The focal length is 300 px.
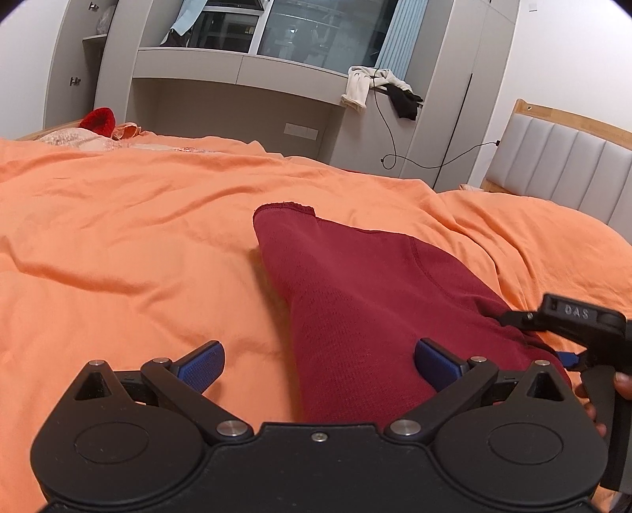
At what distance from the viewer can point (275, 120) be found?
6.495 ft

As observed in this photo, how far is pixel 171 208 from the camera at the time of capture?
0.32 metres

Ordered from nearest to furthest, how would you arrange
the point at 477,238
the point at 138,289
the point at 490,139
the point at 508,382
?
the point at 508,382 → the point at 138,289 → the point at 477,238 → the point at 490,139

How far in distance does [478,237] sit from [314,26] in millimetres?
2494

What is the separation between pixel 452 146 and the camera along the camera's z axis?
1.75 m

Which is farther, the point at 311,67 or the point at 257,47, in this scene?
the point at 257,47

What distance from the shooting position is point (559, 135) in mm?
910

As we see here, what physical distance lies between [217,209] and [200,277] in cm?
13.3

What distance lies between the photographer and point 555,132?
934 mm

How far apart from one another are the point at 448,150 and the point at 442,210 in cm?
154.7

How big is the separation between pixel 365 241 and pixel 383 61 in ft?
7.08

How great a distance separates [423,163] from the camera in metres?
1.79

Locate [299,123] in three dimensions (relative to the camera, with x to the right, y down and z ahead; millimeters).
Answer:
(-188, -1128, 2024)

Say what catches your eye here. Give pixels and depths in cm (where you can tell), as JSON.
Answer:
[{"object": "dark red garment", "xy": [356, 300]}, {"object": "orange bed cover", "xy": [130, 237], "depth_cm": 24.9}]

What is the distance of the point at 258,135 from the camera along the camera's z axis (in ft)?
6.62

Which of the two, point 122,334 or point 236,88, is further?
point 236,88

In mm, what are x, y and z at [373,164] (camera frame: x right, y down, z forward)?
(307, -679, 1754)

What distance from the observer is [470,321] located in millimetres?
202
